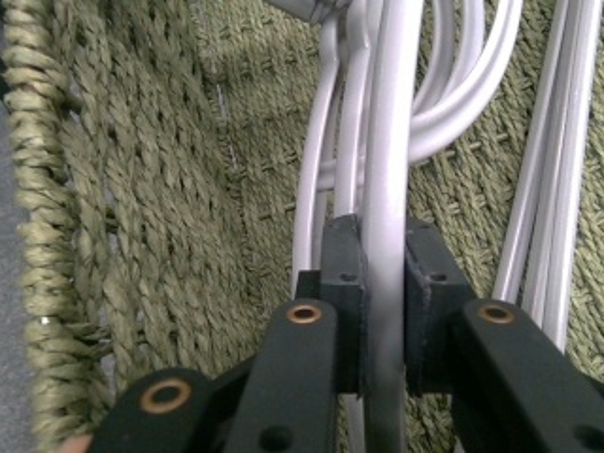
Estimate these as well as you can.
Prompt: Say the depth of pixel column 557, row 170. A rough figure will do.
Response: Roughly 16 cm.

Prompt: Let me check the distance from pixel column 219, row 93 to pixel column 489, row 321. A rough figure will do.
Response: Roughly 18 cm.

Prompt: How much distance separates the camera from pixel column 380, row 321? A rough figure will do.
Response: Roughly 8 cm.

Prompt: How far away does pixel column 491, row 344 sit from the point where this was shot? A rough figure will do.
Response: Roughly 6 cm.

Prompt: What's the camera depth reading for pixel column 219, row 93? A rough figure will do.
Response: Roughly 21 cm.

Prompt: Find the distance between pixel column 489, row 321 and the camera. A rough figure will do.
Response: Roughly 7 cm.

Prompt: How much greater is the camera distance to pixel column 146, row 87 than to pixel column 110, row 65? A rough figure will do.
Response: Roughly 2 cm.

